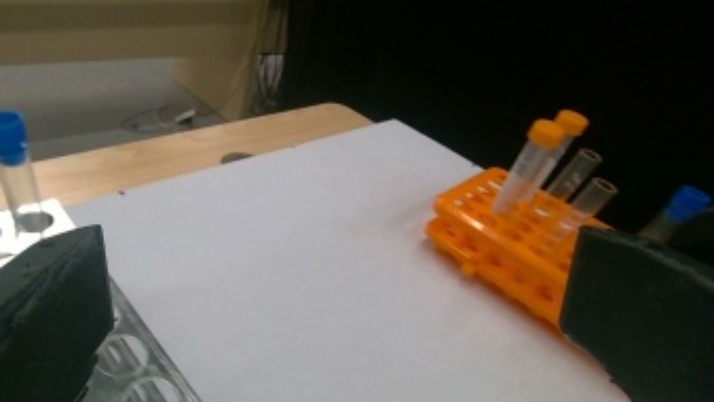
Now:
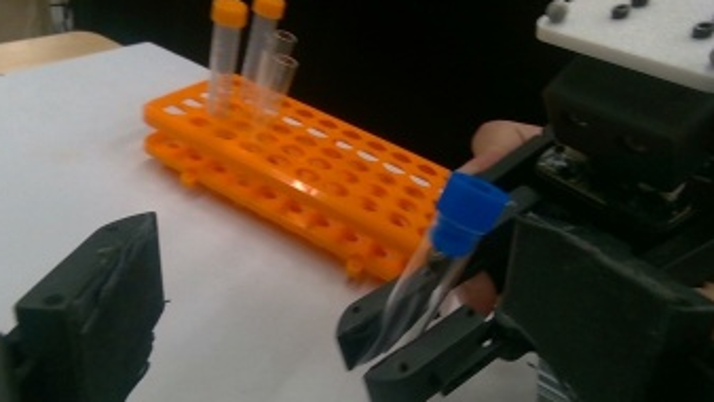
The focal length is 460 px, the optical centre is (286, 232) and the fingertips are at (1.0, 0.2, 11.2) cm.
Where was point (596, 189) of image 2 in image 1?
out of view
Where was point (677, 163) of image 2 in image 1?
out of view
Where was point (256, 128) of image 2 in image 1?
[546, 234]
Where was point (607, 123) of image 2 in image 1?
out of view
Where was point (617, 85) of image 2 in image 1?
out of view
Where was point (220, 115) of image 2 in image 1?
[506, 215]
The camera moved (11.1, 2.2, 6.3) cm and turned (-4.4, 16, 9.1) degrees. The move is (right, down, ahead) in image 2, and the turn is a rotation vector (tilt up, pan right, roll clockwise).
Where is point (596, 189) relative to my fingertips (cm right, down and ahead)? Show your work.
Match in image 1: out of view, so can't triangulate
Estimated depth ≈ 15.4 cm
Right of the camera = (x - centre x) · depth / focal length = (596 - 286) · 15.4 / 460 = 10.4 cm
Down from the camera = (y - centre y) · depth / focal length = (189 - 232) · 15.4 / 460 = -1.4 cm
Offset = (right, down, depth) - fingertips = (10.4, -1.4, 15.4) - (1.0, 0.2, 11.2) = (9.4, -1.6, 4.2) cm
Between the fingers? no
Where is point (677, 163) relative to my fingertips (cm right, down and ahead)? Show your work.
Match in image 1: out of view, so can't triangulate
Estimated depth ≈ 12.5 cm
Right of the camera = (x - centre x) · depth / focal length = (677 - 286) · 12.5 / 460 = 10.6 cm
Down from the camera = (y - centre y) · depth / focal length = (163 - 232) · 12.5 / 460 = -1.9 cm
Offset = (right, down, depth) - fingertips = (10.6, -1.9, 12.5) - (1.0, 0.2, 11.2) = (9.6, -2.1, 1.3) cm
Between the fingers? no
